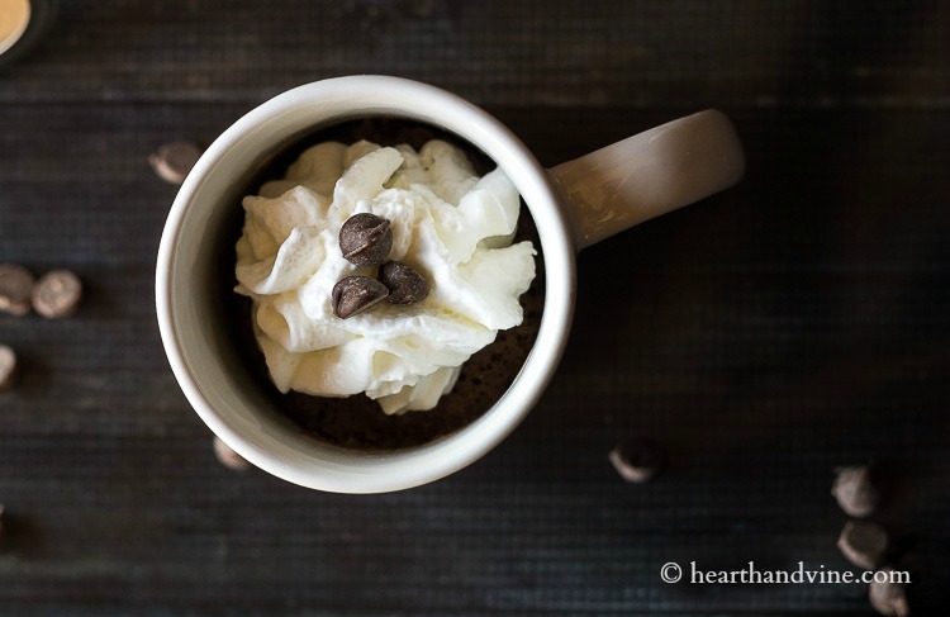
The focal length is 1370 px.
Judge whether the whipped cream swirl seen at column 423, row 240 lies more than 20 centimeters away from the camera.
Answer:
Yes.
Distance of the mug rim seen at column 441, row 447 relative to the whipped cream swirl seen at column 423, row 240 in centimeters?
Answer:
About 4.4 centimeters.
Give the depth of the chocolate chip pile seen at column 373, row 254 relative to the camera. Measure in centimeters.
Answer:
About 27.8 centimeters.
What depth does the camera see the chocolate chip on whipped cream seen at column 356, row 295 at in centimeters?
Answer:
About 27.6 centimeters.
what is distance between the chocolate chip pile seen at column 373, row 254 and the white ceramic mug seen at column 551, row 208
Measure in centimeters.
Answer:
About 3.7 centimeters.
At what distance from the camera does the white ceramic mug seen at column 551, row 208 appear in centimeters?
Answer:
About 27.1 centimeters.
